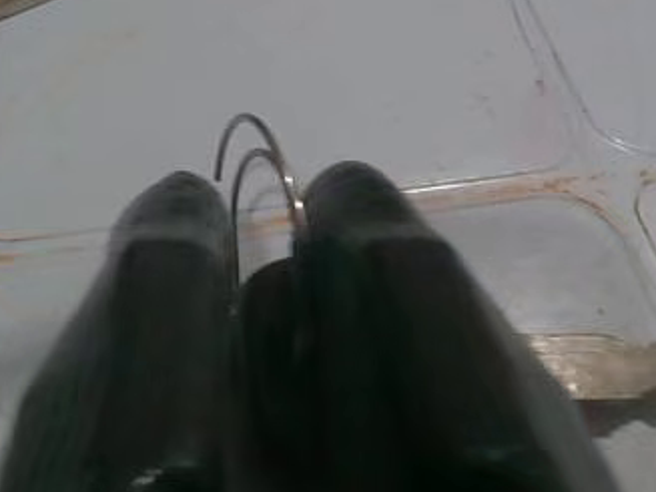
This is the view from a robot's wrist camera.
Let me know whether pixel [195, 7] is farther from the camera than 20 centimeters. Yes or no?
No
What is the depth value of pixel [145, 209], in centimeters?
Roughly 9.8 centimeters
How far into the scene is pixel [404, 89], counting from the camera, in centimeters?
Roughly 15.1 centimeters
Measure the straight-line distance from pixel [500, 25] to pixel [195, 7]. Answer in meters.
Roughly 0.063 meters
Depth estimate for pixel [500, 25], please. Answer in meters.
Roughly 0.167 meters
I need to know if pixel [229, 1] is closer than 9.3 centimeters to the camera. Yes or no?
No
